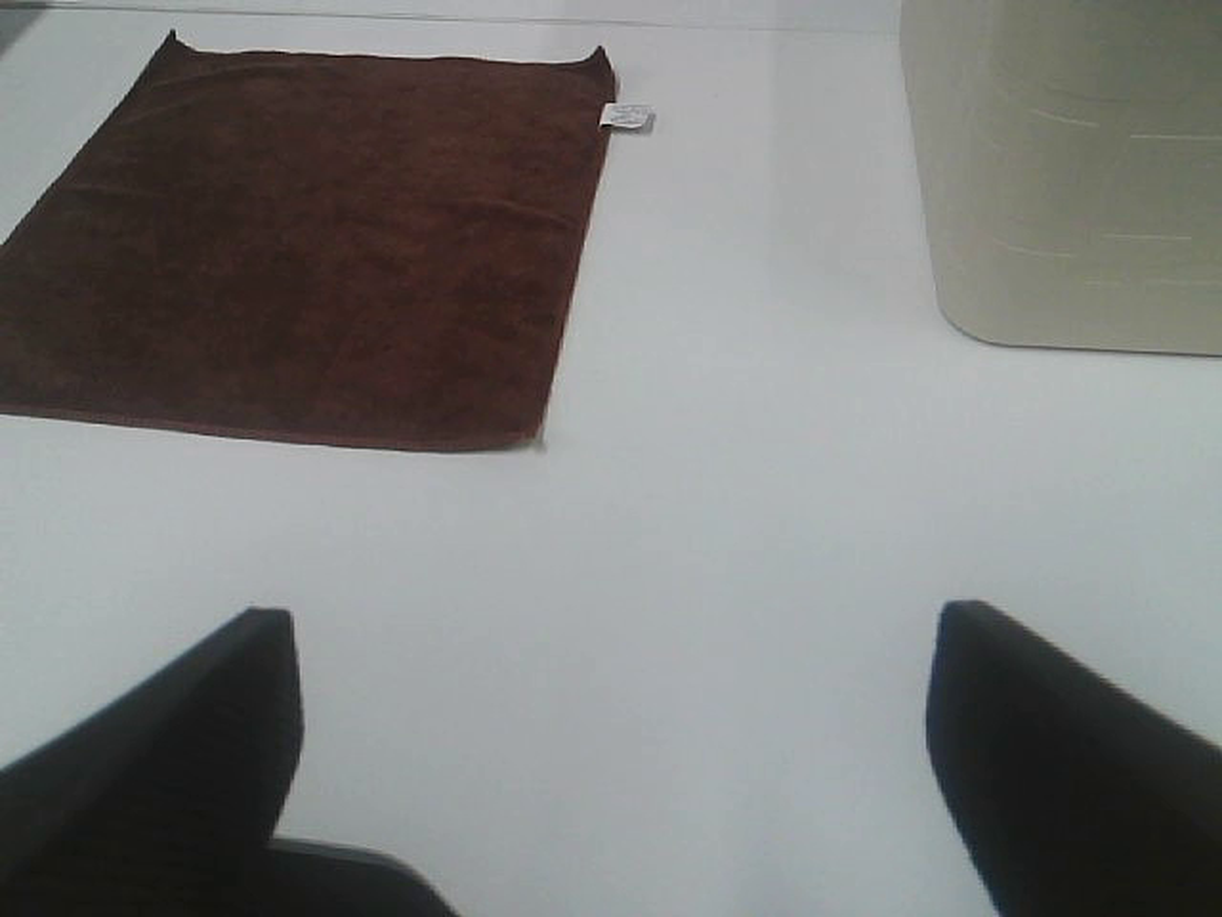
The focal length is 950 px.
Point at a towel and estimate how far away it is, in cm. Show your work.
Location: (308, 239)
Endpoints: (12, 234), (581, 252)
Apparent size = sqrt((581 - 12)^2 + (252 - 234)^2) = 569 px
Physical size: about 31.8 cm
Depth = focal length * physical size / apparent size = 950 * 31.8 / 569 = 53.1 cm
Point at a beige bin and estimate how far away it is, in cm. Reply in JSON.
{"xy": [1070, 172], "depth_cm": 38.5}
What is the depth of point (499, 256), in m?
0.521
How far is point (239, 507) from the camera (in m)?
0.426
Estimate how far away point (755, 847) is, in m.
0.331
